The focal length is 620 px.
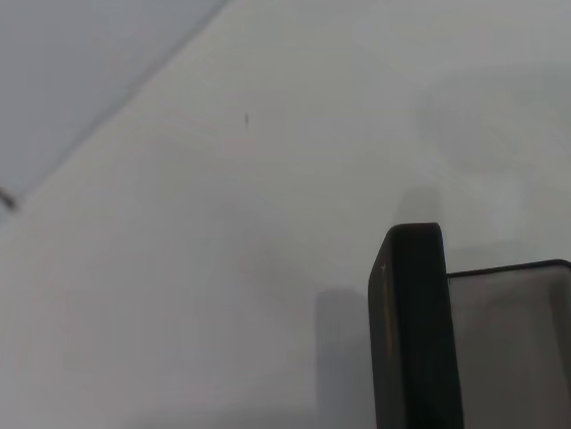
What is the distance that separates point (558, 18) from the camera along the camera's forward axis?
323 mm

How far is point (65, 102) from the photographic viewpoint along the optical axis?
0.330 meters

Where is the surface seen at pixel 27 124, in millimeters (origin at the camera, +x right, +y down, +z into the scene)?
(-134, -47, 323)

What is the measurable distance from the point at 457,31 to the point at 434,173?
0.085m

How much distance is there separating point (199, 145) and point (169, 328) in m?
0.100

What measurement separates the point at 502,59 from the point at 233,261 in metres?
0.172

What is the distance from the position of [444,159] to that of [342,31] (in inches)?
3.85

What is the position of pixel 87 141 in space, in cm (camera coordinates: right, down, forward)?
(-11.2, -4.1, 35.0)

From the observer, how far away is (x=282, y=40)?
0.352 meters

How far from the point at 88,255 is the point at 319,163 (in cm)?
12.8

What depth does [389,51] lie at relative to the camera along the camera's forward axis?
335 mm

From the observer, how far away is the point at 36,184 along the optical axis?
345 millimetres

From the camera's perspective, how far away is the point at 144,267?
312 mm

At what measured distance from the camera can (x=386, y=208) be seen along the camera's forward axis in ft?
0.986

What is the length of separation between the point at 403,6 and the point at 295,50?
6.4 centimetres

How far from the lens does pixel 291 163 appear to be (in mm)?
320

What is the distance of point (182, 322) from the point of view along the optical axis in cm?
29.7

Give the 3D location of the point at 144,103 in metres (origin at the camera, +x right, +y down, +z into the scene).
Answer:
(-0.080, -0.064, 0.353)
